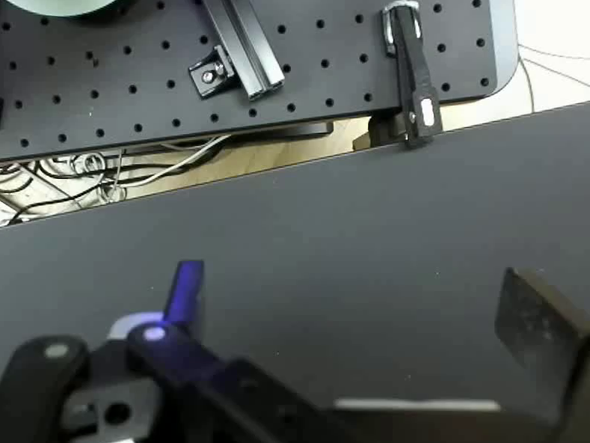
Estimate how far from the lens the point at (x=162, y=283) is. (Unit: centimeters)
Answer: 43.6 centimeters, roughly.
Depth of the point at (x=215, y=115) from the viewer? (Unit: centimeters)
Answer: About 44.2 centimeters from the camera.
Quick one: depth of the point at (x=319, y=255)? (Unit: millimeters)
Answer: Depth: 445 millimeters.
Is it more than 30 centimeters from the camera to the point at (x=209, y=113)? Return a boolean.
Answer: True
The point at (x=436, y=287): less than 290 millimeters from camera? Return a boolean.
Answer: False
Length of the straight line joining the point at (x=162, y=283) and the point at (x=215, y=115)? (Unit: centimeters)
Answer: Estimated: 14.2 centimeters.
